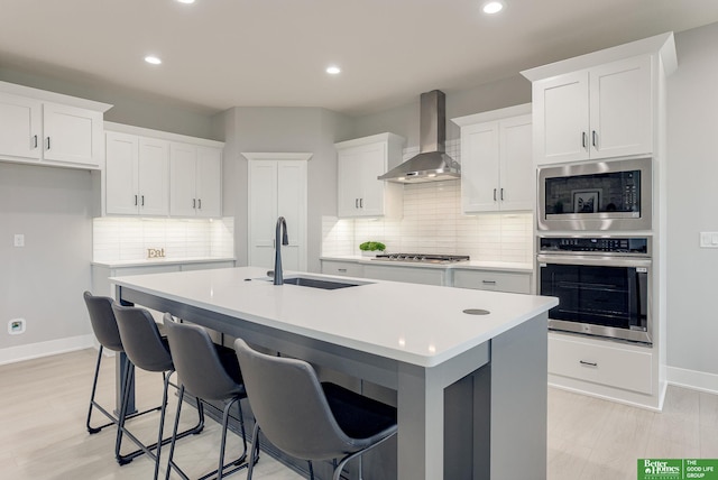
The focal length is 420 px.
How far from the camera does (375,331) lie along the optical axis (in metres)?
1.34

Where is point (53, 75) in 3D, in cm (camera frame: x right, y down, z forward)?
(-302, -162, 412)

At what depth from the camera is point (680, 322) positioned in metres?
3.28

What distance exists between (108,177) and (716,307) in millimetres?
5566

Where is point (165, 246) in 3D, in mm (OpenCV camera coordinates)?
(-2394, 76, 5152)

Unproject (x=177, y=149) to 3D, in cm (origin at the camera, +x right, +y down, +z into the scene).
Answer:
(-214, -107, 491)

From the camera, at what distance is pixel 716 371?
3.13 meters

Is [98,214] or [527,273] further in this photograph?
[98,214]

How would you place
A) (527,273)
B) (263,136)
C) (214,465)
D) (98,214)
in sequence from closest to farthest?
(214,465) → (527,273) → (98,214) → (263,136)

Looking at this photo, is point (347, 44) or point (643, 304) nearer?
point (643, 304)

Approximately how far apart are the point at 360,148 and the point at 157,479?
3.95 metres

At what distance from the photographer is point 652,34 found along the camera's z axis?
325 centimetres

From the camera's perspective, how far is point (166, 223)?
17.0ft

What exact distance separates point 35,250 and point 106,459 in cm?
285

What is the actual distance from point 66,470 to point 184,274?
49.7 inches

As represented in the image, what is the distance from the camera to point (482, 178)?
4.05 metres

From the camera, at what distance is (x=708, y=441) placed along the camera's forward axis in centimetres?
239

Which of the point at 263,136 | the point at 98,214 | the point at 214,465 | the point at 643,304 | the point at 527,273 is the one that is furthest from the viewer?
the point at 263,136

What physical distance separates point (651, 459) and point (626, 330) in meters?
0.94

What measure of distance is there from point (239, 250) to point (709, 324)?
460 cm

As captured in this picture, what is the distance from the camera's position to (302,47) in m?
3.56

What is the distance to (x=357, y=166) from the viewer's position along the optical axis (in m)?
5.11
